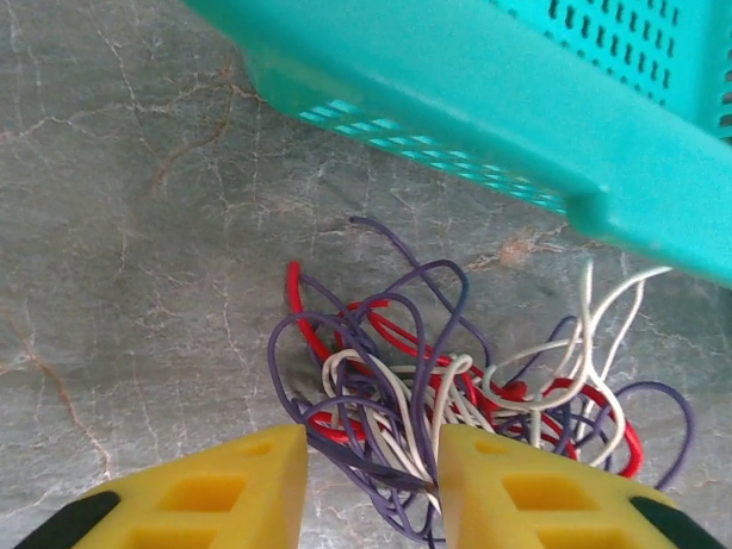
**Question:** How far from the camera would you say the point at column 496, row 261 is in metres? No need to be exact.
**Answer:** 0.17 metres.

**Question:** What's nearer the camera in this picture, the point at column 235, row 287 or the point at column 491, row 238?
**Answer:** The point at column 235, row 287.

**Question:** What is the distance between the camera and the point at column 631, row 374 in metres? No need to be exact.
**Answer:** 0.20 metres.

